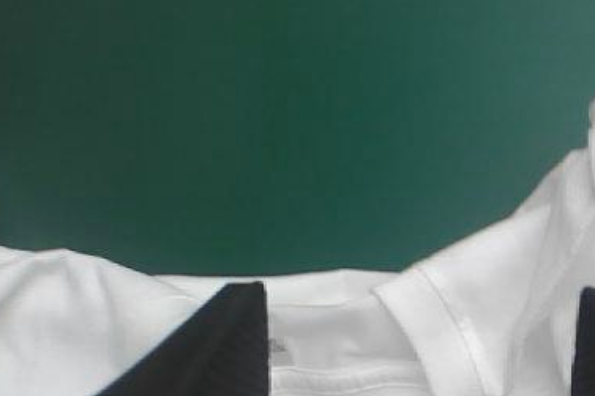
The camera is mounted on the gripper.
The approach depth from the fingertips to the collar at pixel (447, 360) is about 15.8 cm.
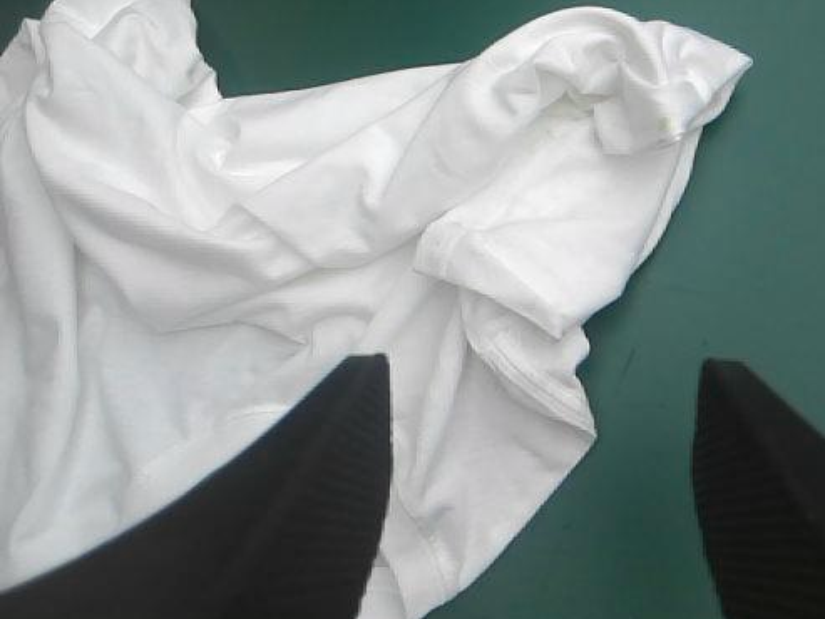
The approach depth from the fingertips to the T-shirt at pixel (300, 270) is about 29.0 cm.
